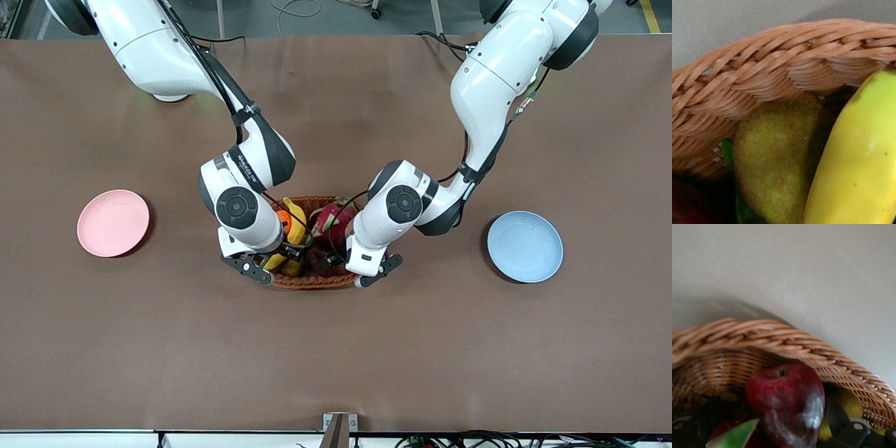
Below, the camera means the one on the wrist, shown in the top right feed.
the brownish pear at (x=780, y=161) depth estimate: 18.0 cm.
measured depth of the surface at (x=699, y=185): 24.0 cm.
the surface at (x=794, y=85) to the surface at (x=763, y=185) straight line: 5.0 cm.
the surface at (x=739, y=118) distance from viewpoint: 20.5 cm.
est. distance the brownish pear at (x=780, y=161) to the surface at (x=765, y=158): 0.7 cm.
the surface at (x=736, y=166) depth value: 19.5 cm.
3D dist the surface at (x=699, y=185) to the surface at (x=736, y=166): 5.5 cm.
